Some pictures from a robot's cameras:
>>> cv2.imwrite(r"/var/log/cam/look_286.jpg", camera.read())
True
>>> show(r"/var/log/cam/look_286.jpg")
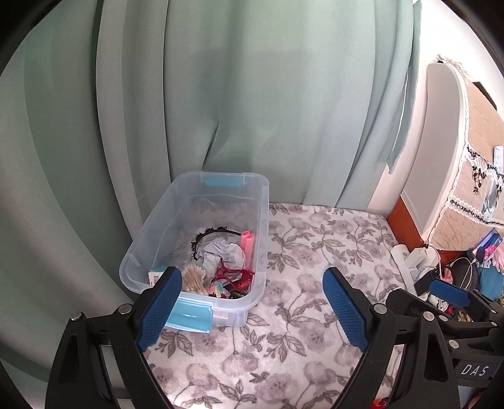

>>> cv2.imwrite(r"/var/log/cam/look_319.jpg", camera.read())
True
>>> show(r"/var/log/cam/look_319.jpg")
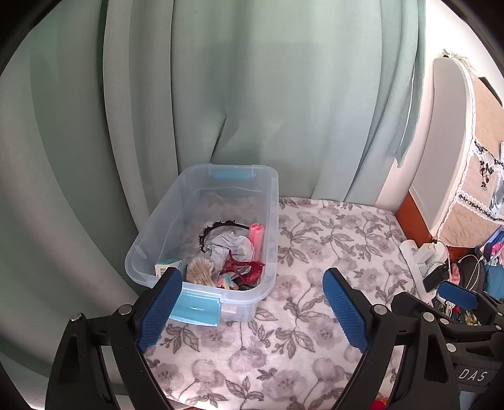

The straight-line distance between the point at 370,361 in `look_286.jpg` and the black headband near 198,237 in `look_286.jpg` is 484 mm.
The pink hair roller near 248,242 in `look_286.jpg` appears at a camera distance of 365 mm.
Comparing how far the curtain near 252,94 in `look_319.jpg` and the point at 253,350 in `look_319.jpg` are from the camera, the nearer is the point at 253,350 in `look_319.jpg`.
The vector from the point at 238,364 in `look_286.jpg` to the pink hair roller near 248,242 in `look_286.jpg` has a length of 233 mm.
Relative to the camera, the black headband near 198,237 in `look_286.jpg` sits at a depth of 492 mm.
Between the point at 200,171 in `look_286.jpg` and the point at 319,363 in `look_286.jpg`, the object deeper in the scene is the point at 200,171 in `look_286.jpg`.
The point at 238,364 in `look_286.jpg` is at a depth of 269 mm.
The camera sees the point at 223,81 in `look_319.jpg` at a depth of 348 mm.
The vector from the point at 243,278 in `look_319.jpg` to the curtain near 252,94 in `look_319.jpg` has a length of 354 mm.
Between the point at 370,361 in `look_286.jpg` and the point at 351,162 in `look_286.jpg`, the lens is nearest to the point at 370,361 in `look_286.jpg`.
